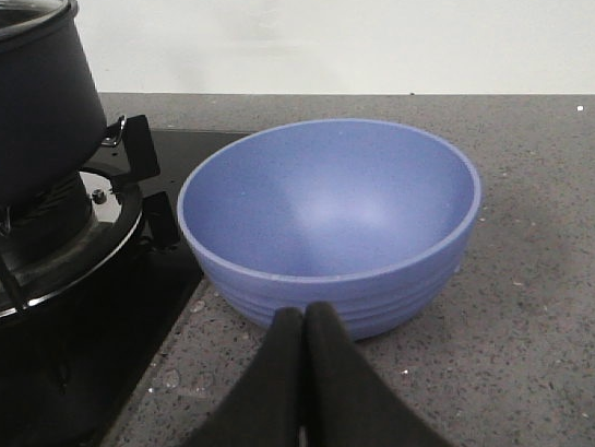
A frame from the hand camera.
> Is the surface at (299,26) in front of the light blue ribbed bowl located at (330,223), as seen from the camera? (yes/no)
No.
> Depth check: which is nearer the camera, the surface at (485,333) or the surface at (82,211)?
The surface at (485,333).
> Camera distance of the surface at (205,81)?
About 57.9 cm.
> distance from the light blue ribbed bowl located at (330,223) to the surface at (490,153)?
About 16.4 cm.
